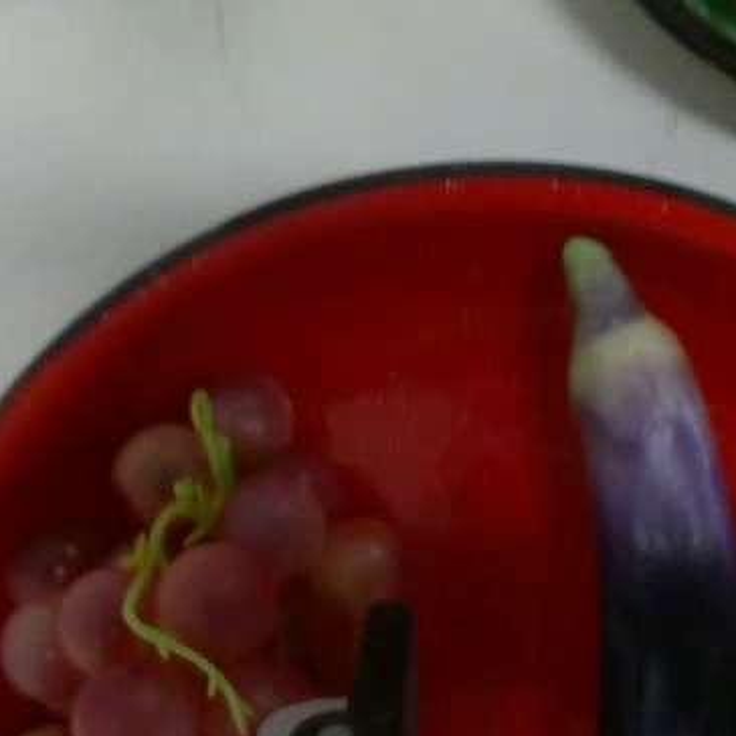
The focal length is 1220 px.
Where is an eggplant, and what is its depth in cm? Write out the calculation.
Position in the image: (670, 589)
Opposite edges: (598, 534), (735, 523)
Apparent size = sqrt((735 - 598)^2 + (534 - 523)^2) = 137 px
True size ≈ 2.5 cm
Distance = focal length * true size / apparent size = 1220 * 2.5 / 137 = 22.3 cm
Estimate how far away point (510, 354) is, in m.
0.252
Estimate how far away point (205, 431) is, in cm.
23.2
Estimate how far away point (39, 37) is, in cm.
27.2
